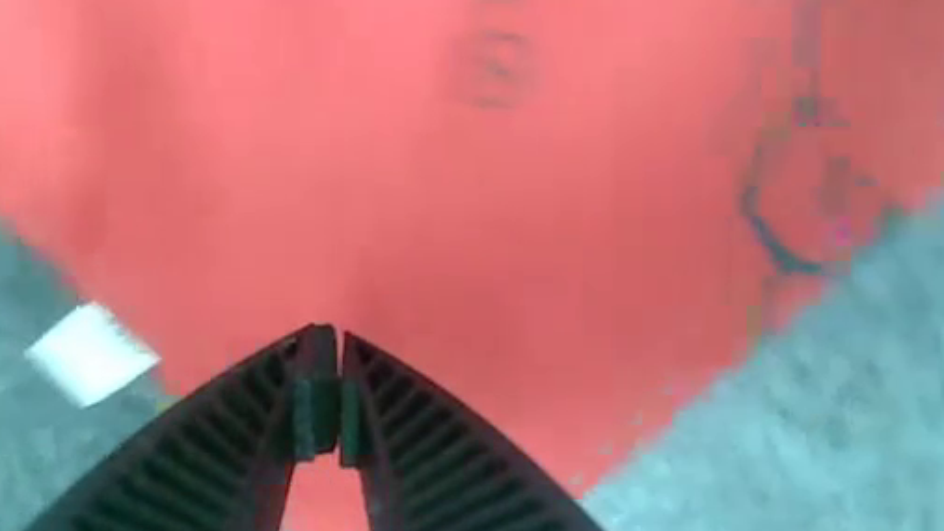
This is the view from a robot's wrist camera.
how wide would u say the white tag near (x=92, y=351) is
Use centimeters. approximately 2 cm
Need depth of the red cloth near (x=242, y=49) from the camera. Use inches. approximately 6 in
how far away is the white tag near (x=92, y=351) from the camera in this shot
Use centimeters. approximately 16 cm
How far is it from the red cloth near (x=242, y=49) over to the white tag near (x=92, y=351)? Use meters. approximately 0.07 m
